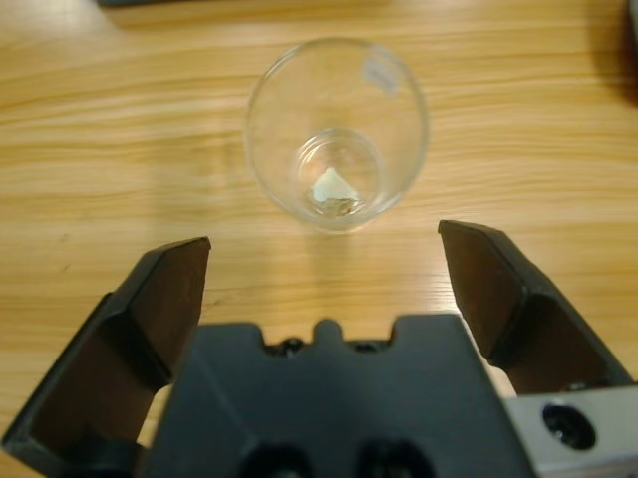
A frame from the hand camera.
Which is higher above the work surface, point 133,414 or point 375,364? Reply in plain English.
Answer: Point 375,364 is higher.
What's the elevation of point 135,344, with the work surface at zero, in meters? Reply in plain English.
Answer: Its height is 0.123 meters.
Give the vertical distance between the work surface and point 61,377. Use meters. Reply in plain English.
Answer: It's 0.143 meters up.
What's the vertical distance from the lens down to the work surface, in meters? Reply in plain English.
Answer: The camera is at 0.197 meters.
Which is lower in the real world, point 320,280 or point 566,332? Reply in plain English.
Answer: Point 320,280 is lower.
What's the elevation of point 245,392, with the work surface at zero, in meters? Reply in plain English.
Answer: It's 0.150 meters up.
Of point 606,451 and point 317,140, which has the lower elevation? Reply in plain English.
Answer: Point 317,140 is lower.
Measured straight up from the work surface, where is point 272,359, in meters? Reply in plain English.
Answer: It's 0.146 meters up.
